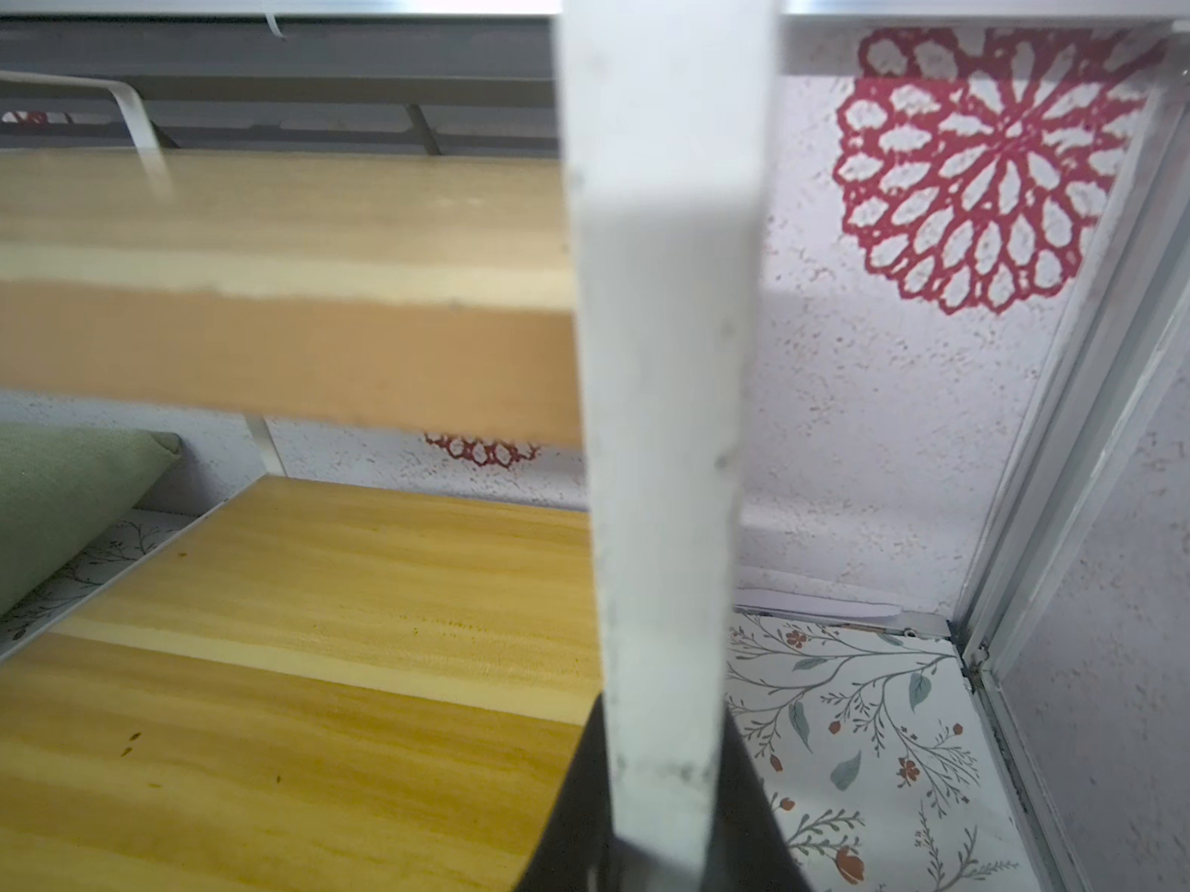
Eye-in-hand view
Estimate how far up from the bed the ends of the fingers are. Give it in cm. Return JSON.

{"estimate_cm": 25.7}

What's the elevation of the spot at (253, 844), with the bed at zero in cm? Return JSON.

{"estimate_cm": 14.2}

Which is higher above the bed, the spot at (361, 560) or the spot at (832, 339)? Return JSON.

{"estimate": "spot at (832, 339)"}

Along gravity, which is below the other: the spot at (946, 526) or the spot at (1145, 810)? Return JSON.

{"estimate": "spot at (1145, 810)"}

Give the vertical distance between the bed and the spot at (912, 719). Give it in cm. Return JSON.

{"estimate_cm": 0.0}

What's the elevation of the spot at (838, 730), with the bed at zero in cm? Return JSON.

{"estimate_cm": 0.0}

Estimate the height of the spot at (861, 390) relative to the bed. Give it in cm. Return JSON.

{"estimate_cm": 17.8}

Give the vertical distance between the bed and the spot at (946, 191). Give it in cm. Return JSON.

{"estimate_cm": 31.1}

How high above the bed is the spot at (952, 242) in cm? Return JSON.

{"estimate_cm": 28.2}

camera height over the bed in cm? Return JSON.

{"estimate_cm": 34.9}

